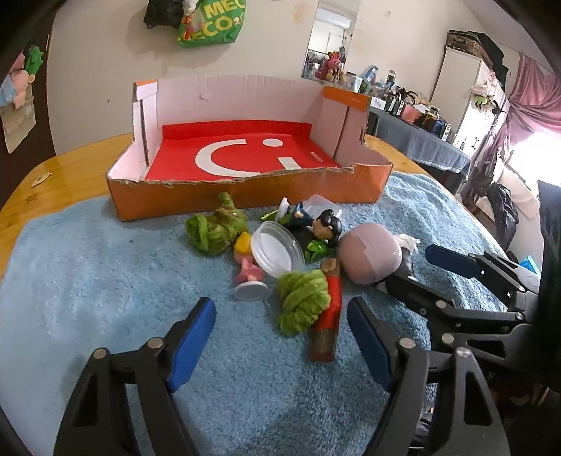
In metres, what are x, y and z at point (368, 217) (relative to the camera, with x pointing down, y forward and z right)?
(-0.027, 0.214, 0.092)

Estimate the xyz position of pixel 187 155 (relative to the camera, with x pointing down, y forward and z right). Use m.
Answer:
(-0.118, 0.253, -0.126)

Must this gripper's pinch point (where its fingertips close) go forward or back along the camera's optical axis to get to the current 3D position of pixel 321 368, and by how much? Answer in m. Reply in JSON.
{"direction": "back", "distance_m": 0.024}

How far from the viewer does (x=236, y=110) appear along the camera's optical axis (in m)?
0.292

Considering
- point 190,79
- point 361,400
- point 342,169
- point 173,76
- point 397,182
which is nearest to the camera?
point 361,400

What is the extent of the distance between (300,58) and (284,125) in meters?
1.165

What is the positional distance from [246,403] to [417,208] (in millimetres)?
297

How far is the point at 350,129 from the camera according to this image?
10.40 inches

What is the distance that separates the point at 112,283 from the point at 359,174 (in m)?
0.222

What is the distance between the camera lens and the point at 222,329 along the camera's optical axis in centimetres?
11.4

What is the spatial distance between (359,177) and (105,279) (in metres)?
0.230

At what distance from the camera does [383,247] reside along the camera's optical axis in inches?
5.40

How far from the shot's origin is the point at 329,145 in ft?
1.028

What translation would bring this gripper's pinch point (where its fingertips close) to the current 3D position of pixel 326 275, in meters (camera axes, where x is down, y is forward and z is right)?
(-0.013, 0.011, 0.031)

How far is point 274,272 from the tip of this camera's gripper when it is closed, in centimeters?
1.8

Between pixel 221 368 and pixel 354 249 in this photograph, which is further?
pixel 354 249

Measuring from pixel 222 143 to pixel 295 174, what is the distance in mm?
193

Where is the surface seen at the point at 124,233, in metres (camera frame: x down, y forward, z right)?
(-0.008, 0.146, -0.132)

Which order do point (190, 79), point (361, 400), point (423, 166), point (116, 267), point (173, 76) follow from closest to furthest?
1. point (361, 400)
2. point (116, 267)
3. point (190, 79)
4. point (173, 76)
5. point (423, 166)

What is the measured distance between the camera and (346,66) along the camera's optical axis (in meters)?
1.044

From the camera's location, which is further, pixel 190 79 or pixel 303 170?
pixel 190 79

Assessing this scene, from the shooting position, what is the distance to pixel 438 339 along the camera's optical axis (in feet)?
0.262

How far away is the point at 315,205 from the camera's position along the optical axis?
7.42 inches

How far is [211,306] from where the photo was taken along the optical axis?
0.108 meters

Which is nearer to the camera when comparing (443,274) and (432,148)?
(443,274)

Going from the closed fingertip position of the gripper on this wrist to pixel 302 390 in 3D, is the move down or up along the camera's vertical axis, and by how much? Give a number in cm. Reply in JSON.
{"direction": "down", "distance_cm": 4.4}

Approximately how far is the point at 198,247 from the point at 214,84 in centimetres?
27.2
